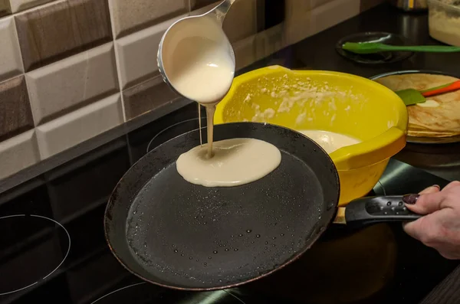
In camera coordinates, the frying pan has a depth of 96 cm.
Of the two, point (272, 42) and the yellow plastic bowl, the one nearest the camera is the yellow plastic bowl.
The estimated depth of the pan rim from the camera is 86 cm.
